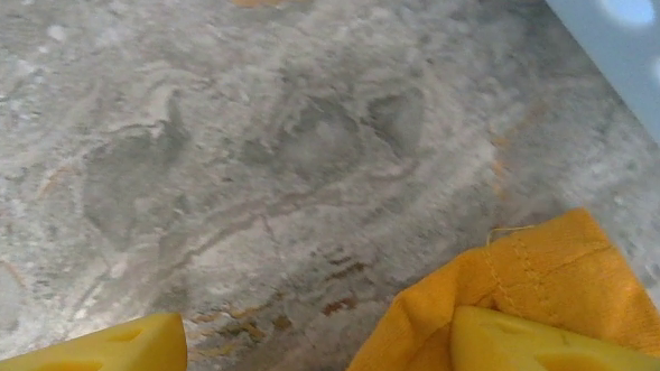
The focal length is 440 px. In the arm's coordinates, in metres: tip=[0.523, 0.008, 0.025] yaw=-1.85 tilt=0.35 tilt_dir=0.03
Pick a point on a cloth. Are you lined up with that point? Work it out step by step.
Cloth: at (555, 272)
Spot straight below the gripper: (321, 321)
Gap right in the picture ≈ 0.047 m
Gap up in the picture ≈ 0.014 m
Picture right, in the arm's axes = (cos(yaw), sin(yaw)) = (cos(-1.85), sin(-1.85)) = (-0.276, -0.961)
Picture up, in the arm's axes = (-sin(yaw), cos(yaw)) = (0.961, -0.276)
Move = gap right * picture right + gap up * picture up = 0.047 * (-0.276, -0.961) + 0.014 * (0.961, -0.276) = (0.000, -0.049) m
Target = tip + move = (0.523, 0.008) + (0.000, -0.049) = (0.523, -0.041) m
Distance to move = sqrt(0.000^2 + (-0.049)^2) = 0.049 m
Lined up (within 0.02 m)? 0.049 >= 0.02, so no
